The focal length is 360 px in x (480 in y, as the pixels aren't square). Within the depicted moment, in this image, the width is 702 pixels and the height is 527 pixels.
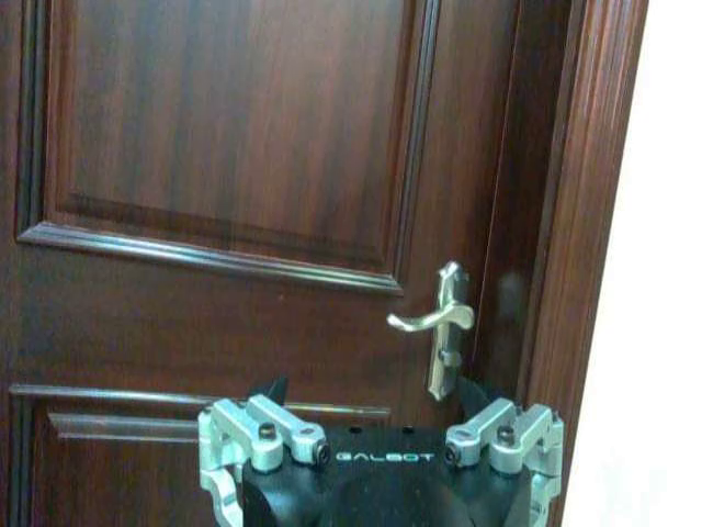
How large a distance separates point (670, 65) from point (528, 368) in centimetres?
32.2

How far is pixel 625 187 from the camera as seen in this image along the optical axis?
42.6 cm

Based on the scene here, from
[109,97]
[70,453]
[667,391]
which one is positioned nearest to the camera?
[109,97]

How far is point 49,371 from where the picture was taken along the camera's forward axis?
39.7cm

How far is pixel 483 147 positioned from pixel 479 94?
52 millimetres

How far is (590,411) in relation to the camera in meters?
0.45

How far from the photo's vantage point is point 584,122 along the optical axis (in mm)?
386

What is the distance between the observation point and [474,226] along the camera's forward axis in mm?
488

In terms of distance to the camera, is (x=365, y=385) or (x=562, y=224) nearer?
(x=562, y=224)

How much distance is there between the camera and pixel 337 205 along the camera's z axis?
451mm

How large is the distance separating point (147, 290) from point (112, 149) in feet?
0.40

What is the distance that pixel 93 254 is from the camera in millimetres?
393

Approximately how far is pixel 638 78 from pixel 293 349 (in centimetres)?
48.4

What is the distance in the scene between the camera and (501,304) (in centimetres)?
45.6

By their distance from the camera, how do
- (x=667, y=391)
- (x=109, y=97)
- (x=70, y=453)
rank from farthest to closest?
(x=667, y=391) → (x=70, y=453) → (x=109, y=97)

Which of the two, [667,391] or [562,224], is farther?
[667,391]

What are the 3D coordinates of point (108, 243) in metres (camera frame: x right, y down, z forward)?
(-0.283, -0.021, 0.395)

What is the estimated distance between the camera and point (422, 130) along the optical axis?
1.516ft

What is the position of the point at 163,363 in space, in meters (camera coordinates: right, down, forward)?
(-0.235, 0.087, 0.423)

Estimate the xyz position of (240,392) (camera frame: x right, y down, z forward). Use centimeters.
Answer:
(-14.9, 11.9, 44.7)

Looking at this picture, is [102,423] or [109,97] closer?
[109,97]

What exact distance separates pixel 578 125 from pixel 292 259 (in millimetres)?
347

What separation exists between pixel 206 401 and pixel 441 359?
30.7 cm
